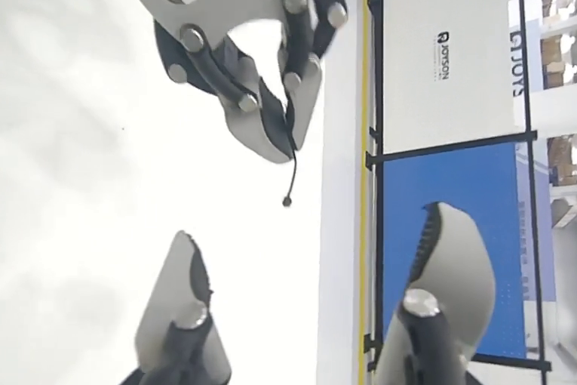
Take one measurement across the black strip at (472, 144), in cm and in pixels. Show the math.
Real size ~ 77.4 cm
Edges: (374, 159), (537, 135)
Size in the image = sqrt((537 - 374)**2 + (159 - 135)**2) = 165 px
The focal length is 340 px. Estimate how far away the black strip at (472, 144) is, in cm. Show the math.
Depth = focal length * real size / size in the image = 340 * 77.4 / 165 = 159.5 cm
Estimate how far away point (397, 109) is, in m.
1.836
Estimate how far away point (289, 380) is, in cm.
47.9
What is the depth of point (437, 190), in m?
1.701
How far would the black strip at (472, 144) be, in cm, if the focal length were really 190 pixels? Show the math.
Depth = focal length * real size / size in the image = 190 * 77.4 / 165 = 89.1 cm
